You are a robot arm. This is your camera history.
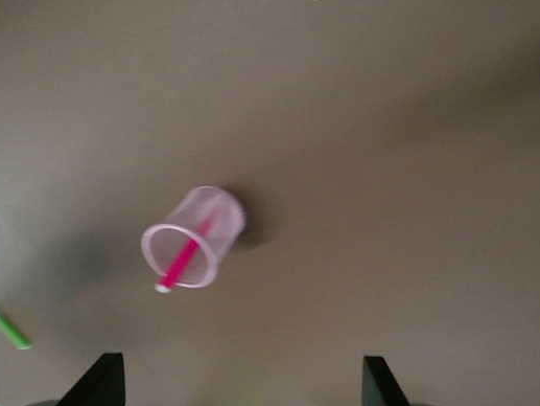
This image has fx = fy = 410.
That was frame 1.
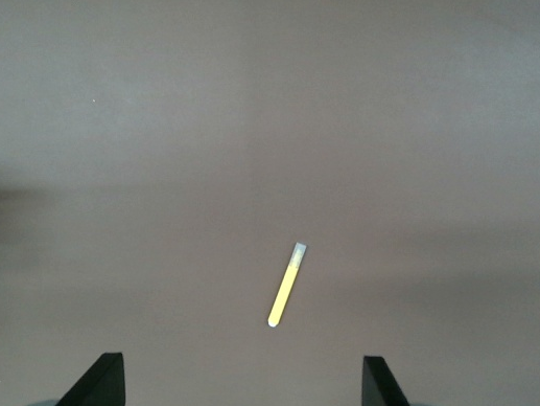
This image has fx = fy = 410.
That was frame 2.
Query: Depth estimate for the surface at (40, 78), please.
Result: Around 57.3cm.
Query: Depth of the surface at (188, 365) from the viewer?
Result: I'd say 61.8cm.
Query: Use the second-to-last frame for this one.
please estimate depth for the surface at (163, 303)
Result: Maybe 68.1cm.
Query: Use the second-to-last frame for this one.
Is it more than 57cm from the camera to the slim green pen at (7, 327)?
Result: yes
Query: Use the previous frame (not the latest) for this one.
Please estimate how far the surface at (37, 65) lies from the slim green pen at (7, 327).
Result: About 69.7cm apart.
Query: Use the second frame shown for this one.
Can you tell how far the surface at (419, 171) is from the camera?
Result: Somewhere near 56.8cm.
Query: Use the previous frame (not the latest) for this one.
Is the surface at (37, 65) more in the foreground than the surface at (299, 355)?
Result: yes
